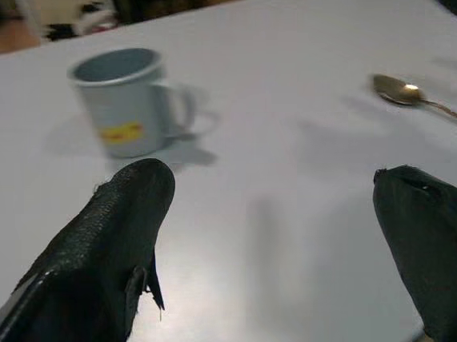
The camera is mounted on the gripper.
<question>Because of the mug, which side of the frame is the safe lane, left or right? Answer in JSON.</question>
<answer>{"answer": "right"}</answer>
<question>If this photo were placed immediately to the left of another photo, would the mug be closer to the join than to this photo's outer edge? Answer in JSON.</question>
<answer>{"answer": "no"}</answer>
